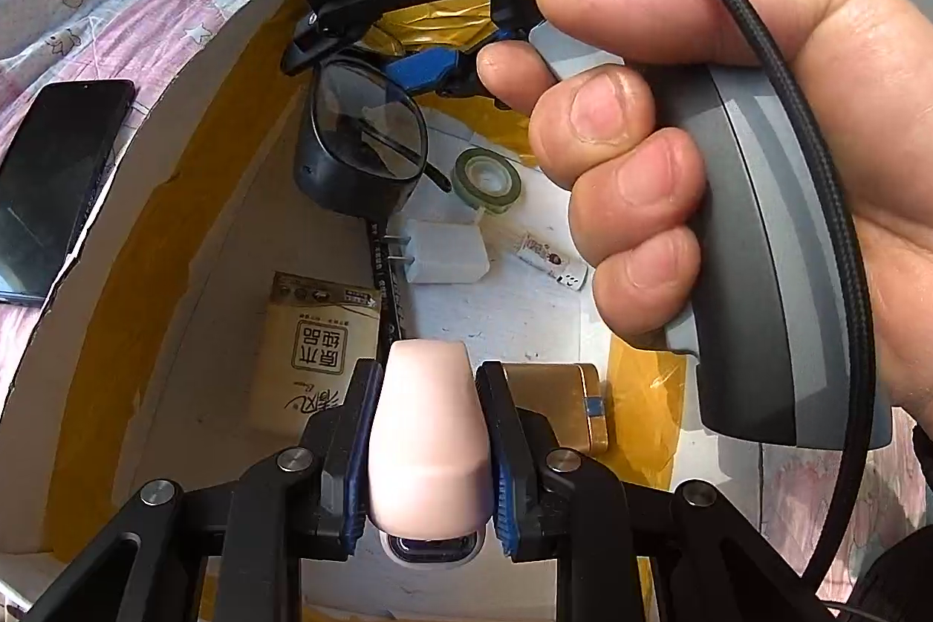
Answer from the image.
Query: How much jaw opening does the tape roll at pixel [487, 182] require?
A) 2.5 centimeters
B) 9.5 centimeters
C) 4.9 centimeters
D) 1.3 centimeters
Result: C
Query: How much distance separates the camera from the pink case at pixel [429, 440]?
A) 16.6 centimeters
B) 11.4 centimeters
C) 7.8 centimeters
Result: C
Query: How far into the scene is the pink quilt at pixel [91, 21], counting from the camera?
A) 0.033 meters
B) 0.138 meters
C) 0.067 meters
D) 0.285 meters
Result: D
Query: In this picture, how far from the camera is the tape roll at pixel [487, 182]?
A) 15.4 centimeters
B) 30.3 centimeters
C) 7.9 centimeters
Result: B
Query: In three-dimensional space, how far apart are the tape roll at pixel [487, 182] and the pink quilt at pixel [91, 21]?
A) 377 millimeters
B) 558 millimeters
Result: A
